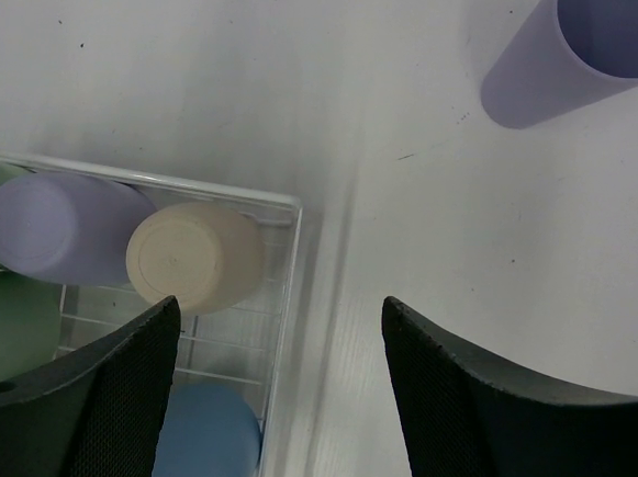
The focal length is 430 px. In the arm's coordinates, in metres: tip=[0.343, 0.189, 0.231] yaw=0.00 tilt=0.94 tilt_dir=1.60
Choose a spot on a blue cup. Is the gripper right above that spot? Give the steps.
Blue cup: pixel (206, 456)
Where the gripper would land: (290, 290)
Offset right in the image: about -0.042 m
Offset up in the image: about -0.086 m
Image right, in the arm's axes = (cos(yaw), sin(yaw)) = (cos(0.00), sin(0.00)) = (1.000, 0.000)
Image up, in the arm's axes = (-sin(yaw), cos(yaw)) = (0.000, 1.000)
Move = offset right * image right + offset up * image up = -0.042 * (1.000, 0.000) + (-0.086) * (0.000, 1.000) = (-0.042, -0.086) m
Target = tip + move = (0.343, 0.189) + (-0.042, -0.086) = (0.301, 0.103) m
Length of the move = sqrt((-0.042)^2 + (-0.086)^2) = 0.096 m
Lined up (within 0.02 m)? 0.096 >= 0.02, so no
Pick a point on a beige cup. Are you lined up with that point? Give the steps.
Beige cup: pixel (197, 251)
Where the gripper would land: (290, 290)
Offset right in the image: about -0.044 m
Offset up in the image: about 0.023 m
Image right, in the arm's axes = (cos(yaw), sin(yaw)) = (cos(0.00), sin(0.00)) = (1.000, 0.000)
Image up, in the arm's axes = (-sin(yaw), cos(yaw)) = (0.000, 1.000)
Move = offset right * image right + offset up * image up = -0.044 * (1.000, 0.000) + 0.023 * (0.000, 1.000) = (-0.044, 0.023) m
Target = tip + move = (0.343, 0.189) + (-0.044, 0.023) = (0.299, 0.212) m
Length of the move = sqrt((-0.044)^2 + 0.023^2) = 0.050 m
Lined up (within 0.02 m)? 0.050 >= 0.02, so no
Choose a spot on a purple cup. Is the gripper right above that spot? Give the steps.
Purple cup: pixel (58, 228)
Where the gripper would land: (290, 290)
Offset right in the image: about -0.116 m
Offset up in the image: about 0.035 m
Image right, in the arm's axes = (cos(yaw), sin(yaw)) = (cos(0.00), sin(0.00)) = (1.000, 0.000)
Image up, in the arm's axes = (-sin(yaw), cos(yaw)) = (0.000, 1.000)
Move = offset right * image right + offset up * image up = -0.116 * (1.000, 0.000) + 0.035 * (0.000, 1.000) = (-0.116, 0.035) m
Target = tip + move = (0.343, 0.189) + (-0.116, 0.035) = (0.227, 0.224) m
Length of the move = sqrt((-0.116)^2 + 0.035^2) = 0.121 m
Lined up (within 0.02 m)? 0.121 >= 0.02, so no
